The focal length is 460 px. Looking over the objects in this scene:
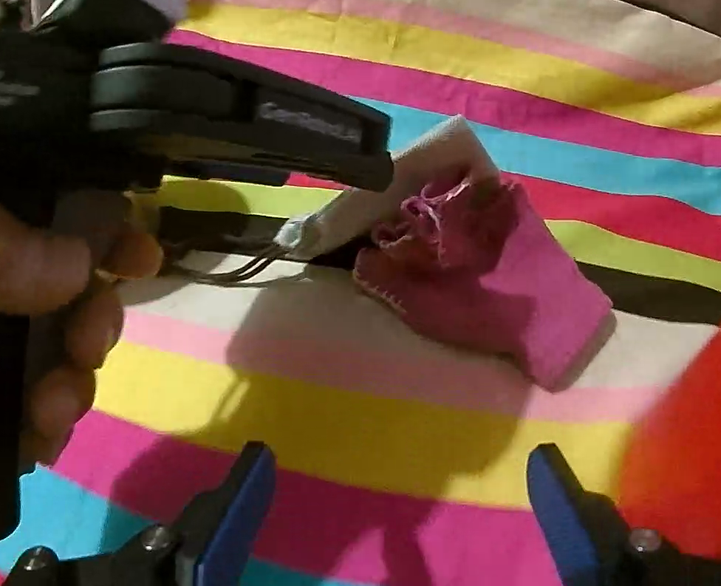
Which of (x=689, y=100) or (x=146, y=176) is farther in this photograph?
(x=689, y=100)

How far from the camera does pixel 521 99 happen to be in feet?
1.289

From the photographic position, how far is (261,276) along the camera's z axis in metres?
0.276

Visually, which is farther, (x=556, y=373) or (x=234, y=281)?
(x=234, y=281)

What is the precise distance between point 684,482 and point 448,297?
15.3 cm

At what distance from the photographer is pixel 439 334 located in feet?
0.762

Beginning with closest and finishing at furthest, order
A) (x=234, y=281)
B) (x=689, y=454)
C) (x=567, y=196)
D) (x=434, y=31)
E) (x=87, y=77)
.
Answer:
1. (x=87, y=77)
2. (x=689, y=454)
3. (x=234, y=281)
4. (x=567, y=196)
5. (x=434, y=31)

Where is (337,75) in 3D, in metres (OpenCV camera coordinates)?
(-0.026, -0.217, 0.418)

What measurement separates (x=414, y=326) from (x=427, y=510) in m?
0.099

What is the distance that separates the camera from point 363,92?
0.415m

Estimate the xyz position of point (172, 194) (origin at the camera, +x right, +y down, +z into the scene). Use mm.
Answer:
(-156, -83, 350)

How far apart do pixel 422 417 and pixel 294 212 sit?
7.30 inches

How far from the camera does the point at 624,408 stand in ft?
0.647

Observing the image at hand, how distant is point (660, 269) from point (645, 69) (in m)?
0.229

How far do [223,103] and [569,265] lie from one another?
213 mm

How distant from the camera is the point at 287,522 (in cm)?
16.8

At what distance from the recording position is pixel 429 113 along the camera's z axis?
407 mm

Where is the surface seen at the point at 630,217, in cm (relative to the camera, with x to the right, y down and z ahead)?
(21.5, -6.5, 31.8)

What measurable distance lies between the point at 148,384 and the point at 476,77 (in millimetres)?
384

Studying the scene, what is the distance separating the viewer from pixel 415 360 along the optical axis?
22.6cm

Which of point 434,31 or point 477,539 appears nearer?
point 477,539

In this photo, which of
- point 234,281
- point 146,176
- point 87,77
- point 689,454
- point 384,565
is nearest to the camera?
point 87,77

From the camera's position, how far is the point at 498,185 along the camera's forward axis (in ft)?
0.788
